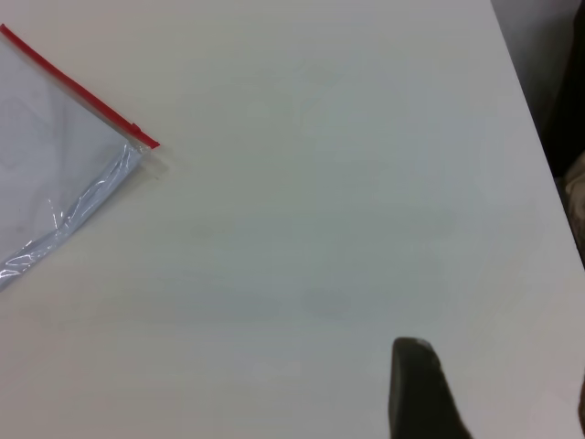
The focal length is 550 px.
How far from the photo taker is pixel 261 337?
49.0cm

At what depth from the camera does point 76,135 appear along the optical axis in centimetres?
61.3

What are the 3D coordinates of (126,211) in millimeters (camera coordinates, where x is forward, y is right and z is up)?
(563, -162, 13)

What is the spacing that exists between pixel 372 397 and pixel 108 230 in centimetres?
29.7

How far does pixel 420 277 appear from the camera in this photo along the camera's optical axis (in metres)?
0.52

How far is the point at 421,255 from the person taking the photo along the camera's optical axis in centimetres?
53.1

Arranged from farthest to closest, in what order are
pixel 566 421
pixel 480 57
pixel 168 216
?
pixel 480 57 → pixel 168 216 → pixel 566 421

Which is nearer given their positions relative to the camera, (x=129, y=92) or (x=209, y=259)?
(x=209, y=259)

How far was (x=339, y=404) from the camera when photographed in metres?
0.46

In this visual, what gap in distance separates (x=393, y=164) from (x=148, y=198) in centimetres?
25.8

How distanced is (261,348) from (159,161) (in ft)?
0.78

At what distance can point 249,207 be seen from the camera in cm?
56.3

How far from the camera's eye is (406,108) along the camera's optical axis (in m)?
0.63

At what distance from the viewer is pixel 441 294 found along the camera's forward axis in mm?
509

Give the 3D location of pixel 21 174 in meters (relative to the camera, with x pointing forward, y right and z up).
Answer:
(0.587, -0.278, 0.052)

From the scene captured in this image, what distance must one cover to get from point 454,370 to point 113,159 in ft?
1.31

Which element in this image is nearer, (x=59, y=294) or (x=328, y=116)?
(x=59, y=294)

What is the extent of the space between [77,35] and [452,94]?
0.47 meters

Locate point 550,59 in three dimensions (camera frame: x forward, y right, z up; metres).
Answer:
(1.028, 0.482, 0.301)

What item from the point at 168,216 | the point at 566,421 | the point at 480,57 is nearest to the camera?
the point at 566,421

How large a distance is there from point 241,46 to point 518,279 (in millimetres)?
418

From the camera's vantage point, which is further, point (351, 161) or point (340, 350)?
point (351, 161)

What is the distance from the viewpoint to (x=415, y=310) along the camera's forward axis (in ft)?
1.65
